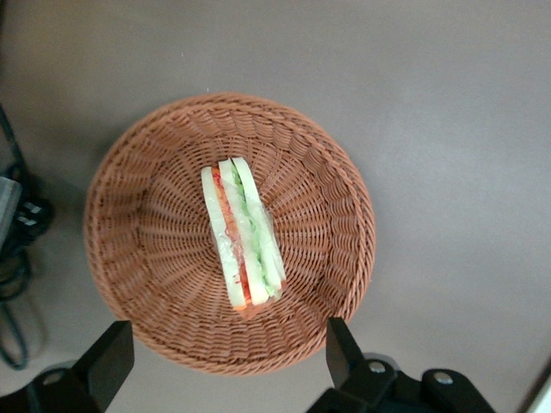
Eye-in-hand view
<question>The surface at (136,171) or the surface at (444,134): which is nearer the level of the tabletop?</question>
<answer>the surface at (444,134)</answer>
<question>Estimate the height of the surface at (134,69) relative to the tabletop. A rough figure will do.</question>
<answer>0mm</answer>
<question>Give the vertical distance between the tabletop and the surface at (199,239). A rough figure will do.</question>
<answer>16mm</answer>
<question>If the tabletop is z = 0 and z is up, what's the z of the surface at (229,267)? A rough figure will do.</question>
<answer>117mm</answer>
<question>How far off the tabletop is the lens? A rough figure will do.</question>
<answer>371mm</answer>
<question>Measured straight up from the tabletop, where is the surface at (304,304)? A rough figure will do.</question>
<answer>16mm</answer>
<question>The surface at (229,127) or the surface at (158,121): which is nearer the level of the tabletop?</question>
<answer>the surface at (229,127)</answer>
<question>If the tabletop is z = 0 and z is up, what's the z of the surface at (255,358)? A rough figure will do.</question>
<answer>48mm</answer>
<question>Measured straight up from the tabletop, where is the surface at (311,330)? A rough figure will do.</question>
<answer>45mm</answer>
